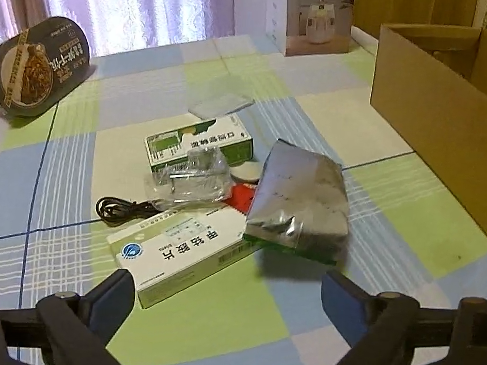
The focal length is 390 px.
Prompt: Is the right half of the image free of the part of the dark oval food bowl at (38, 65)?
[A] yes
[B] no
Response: A

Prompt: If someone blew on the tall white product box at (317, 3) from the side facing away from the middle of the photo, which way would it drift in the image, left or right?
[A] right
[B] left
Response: B

